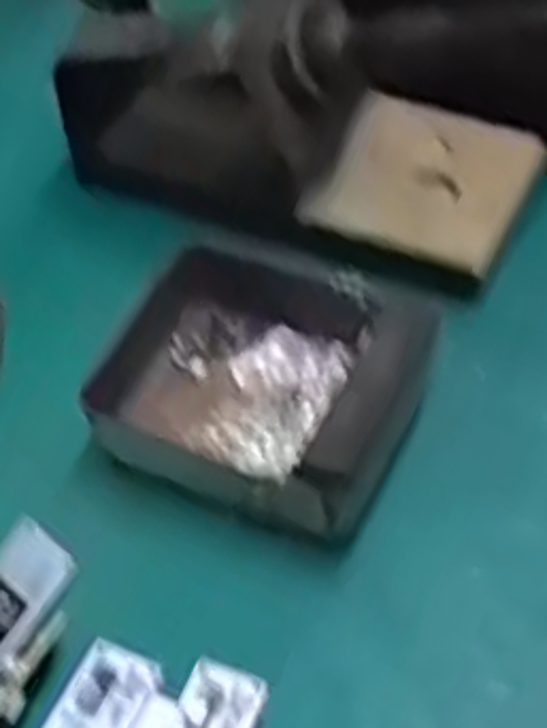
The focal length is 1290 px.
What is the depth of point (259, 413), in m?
0.395
